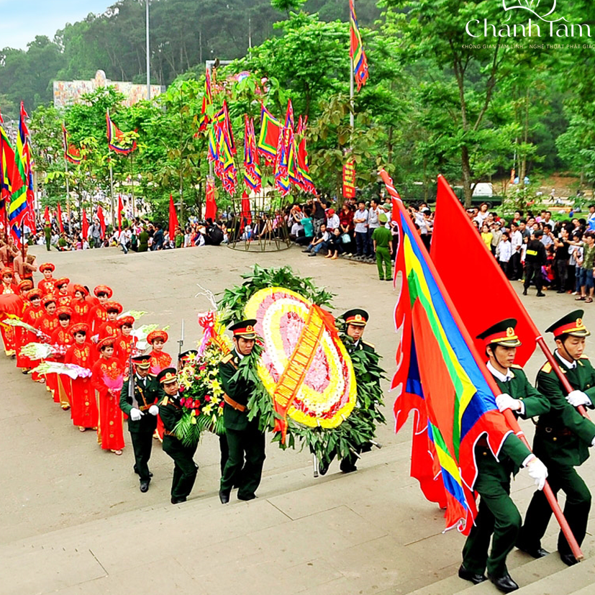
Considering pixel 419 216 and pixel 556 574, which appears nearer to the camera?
pixel 556 574

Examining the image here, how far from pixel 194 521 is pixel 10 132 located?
54.6 metres

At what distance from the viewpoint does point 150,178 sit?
27802 mm

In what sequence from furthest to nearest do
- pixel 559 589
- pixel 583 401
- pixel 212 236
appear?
pixel 212 236, pixel 583 401, pixel 559 589

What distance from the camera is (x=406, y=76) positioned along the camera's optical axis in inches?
1350

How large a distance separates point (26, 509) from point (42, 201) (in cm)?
3782

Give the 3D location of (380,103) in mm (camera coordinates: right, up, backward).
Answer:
(2660, 6192, -23718)

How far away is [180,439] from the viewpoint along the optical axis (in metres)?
6.43

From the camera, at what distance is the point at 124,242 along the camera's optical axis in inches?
1047

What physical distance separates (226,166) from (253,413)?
15.2 meters

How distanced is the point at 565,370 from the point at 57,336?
21.0 feet

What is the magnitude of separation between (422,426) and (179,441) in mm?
2186

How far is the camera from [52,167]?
132ft

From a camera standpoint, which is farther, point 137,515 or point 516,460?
point 137,515

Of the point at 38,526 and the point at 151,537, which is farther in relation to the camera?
the point at 38,526

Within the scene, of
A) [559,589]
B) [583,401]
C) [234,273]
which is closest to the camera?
[559,589]

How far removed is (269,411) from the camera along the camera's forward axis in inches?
229

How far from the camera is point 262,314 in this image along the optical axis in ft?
20.1

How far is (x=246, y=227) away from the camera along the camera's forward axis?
2213 centimetres

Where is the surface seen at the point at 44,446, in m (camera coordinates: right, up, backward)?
(-2.89, -1.71, -8.54)

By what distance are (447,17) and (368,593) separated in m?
17.9

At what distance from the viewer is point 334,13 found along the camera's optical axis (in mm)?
65579

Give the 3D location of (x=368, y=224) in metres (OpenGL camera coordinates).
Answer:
(1.77, 1.83, -18.55)
